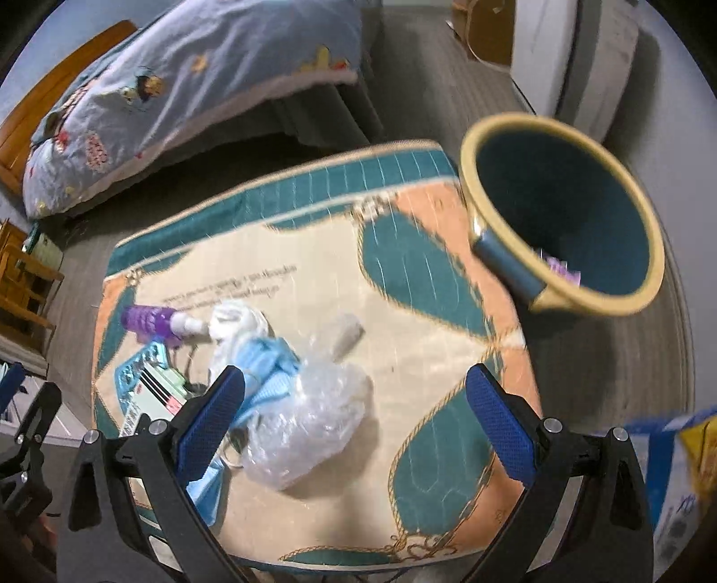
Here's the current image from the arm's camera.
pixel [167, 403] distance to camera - 19.1 centimetres.
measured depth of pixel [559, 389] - 35.2 centimetres.
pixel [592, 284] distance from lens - 29.0 centimetres.
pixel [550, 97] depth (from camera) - 44.7 centimetres.
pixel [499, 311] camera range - 19.3 centimetres.
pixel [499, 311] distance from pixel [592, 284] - 25.3 centimetres.
